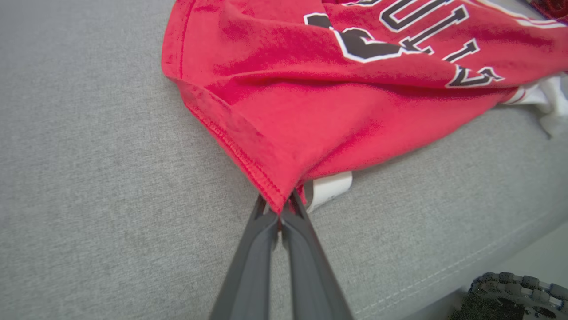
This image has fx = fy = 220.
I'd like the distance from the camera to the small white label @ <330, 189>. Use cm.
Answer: 15.2 cm from the camera.
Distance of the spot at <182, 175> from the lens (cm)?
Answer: It's 15.1 cm away.
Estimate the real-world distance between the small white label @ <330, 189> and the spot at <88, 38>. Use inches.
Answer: I'd say 11.1 in.
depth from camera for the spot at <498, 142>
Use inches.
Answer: About 7.7 in from the camera.
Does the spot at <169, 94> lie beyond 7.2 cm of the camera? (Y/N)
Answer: Y
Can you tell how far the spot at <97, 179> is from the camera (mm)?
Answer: It's 144 mm away.
